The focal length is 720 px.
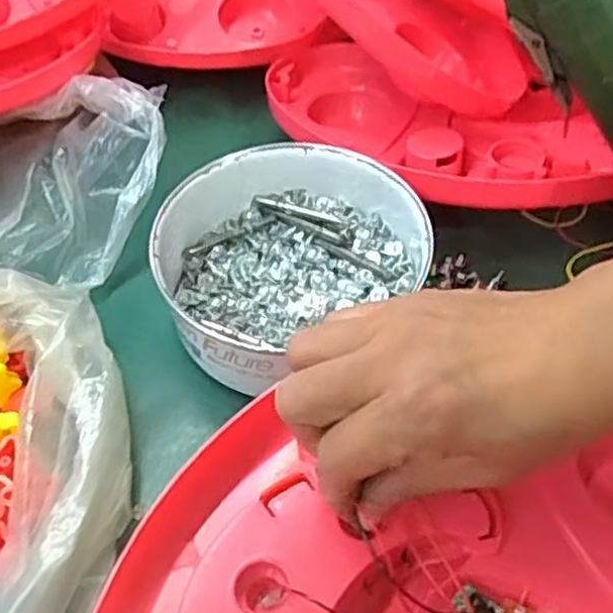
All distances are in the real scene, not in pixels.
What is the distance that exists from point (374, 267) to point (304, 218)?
54 millimetres

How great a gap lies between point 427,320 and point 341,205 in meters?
0.18

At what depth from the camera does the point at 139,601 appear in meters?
0.28

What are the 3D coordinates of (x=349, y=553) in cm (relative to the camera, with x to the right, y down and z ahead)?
(1.8, 10.2, 29.4)

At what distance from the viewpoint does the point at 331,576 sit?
289 mm

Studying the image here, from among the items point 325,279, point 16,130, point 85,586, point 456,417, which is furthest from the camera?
point 16,130

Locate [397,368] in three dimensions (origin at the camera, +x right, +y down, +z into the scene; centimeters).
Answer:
(3.1, 2.1, 24.6)

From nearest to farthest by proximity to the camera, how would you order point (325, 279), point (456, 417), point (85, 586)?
point (456, 417) → point (85, 586) → point (325, 279)

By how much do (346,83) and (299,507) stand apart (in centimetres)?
32.1

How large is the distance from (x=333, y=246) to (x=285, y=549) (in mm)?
181

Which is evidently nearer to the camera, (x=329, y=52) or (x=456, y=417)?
(x=456, y=417)

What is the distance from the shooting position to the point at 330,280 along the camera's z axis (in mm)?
409

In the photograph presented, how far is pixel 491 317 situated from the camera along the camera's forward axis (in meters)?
0.26

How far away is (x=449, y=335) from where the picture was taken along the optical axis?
25.2 cm

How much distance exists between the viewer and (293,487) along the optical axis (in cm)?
30.9

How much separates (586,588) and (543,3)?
0.25 m

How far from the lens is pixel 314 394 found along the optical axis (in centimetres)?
26.4

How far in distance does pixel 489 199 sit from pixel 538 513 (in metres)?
0.18

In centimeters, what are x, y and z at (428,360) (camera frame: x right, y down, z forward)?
(4.2, 1.8, 24.4)

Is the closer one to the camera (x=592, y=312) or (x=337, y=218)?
(x=592, y=312)

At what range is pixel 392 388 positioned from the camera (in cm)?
24.1

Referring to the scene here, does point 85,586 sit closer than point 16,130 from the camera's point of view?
Yes

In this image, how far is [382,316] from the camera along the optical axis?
0.907ft
